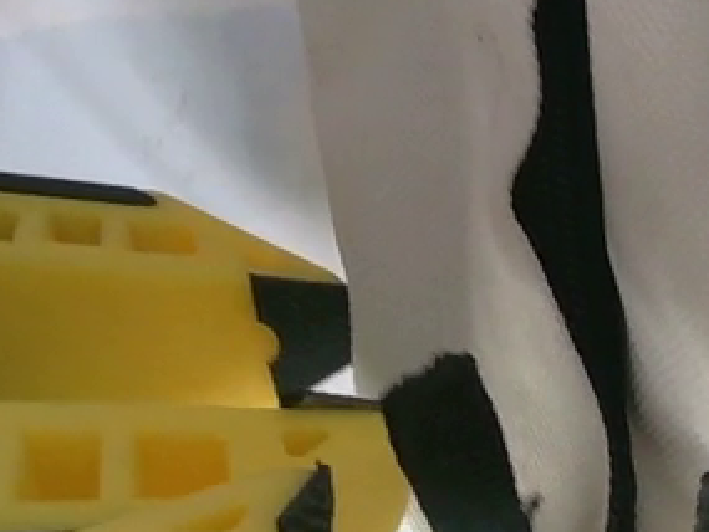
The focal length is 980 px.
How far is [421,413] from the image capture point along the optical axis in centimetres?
11.2

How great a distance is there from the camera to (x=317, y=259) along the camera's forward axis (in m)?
0.19

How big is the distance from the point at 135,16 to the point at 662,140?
0.465 ft

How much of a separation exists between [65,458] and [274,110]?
92 millimetres

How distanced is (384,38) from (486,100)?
2.4 centimetres

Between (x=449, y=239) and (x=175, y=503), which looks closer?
(x=175, y=503)

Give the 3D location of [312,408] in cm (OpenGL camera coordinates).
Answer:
(-0.5, -1.7, -12.2)

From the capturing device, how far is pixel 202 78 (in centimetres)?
20.0

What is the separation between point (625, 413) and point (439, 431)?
0.02 m

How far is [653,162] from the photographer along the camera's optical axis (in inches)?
4.02

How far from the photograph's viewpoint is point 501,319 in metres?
0.12

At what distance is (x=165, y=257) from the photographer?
0.15 m

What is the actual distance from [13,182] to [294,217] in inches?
2.08

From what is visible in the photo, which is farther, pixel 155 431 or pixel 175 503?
pixel 155 431

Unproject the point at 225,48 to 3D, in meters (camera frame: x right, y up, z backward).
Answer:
(-0.025, 0.042, -0.191)

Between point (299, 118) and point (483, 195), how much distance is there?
0.221ft

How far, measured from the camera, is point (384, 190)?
14.0cm

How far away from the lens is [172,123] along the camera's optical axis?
0.698 feet

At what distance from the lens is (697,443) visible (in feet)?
0.35

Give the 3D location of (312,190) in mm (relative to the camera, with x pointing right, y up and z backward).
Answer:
(-8, 14, -185)
